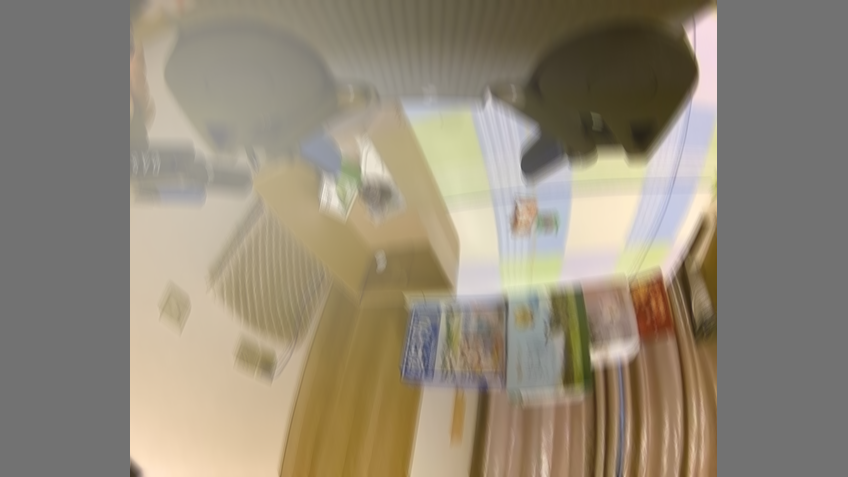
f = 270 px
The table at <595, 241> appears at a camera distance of 499 millimetres.
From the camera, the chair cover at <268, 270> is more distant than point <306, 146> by 664 millimetres.
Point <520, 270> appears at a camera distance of 609 millimetres.
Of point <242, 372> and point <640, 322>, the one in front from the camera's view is point <640, 322>.
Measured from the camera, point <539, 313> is 626 millimetres away.
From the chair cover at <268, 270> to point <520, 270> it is 740 millimetres.
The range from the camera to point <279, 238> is 806 millimetres.
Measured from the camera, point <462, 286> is 693 millimetres away.
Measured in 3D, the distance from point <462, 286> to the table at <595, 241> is 345 millimetres.
